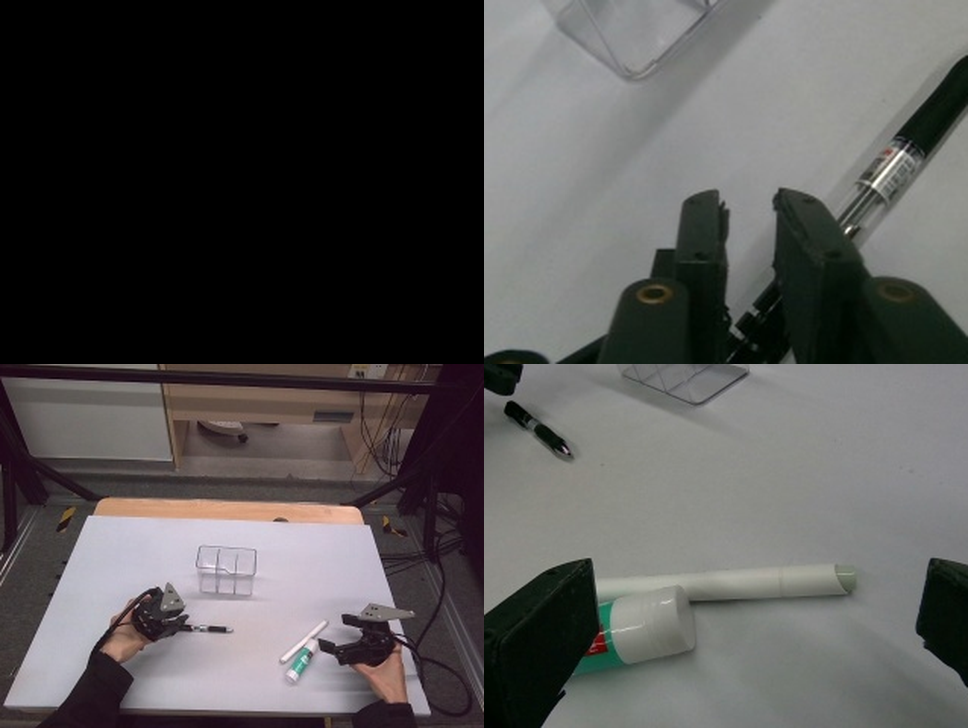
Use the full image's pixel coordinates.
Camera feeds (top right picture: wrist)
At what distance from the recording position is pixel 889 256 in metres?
0.13

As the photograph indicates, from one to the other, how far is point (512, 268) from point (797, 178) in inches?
4.09

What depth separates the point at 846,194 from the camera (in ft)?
0.46

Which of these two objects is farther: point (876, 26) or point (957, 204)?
point (876, 26)

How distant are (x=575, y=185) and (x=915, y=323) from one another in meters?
0.13

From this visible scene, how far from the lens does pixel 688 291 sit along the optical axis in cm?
7.4

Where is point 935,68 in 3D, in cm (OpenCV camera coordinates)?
(7.3, -3.9, 15.5)

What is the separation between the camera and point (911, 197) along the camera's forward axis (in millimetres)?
137

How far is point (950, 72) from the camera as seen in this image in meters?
0.14

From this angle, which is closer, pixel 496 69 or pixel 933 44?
pixel 933 44

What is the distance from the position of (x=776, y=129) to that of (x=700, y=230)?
7.7 cm

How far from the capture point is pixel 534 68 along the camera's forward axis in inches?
7.14

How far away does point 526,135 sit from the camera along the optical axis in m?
0.17

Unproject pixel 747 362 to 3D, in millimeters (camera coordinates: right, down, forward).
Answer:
(6, 51, 119)

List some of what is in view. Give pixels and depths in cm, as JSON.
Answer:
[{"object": "pen", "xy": [915, 133], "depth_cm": 13.3}]

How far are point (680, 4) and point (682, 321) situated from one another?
0.15 meters

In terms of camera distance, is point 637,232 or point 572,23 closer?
point 637,232

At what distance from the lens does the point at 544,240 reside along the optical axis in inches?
5.86
